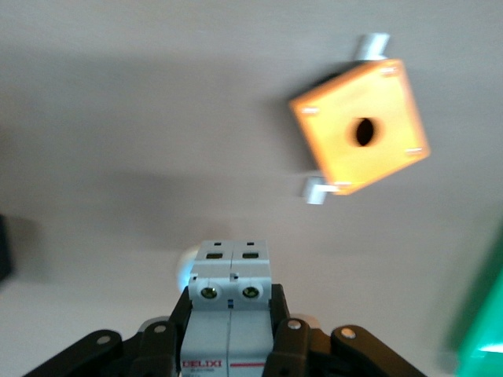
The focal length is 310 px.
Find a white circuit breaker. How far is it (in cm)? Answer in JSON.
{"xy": [228, 341], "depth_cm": 12.0}
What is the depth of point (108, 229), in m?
0.309
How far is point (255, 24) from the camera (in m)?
0.243
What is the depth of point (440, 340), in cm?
38.7
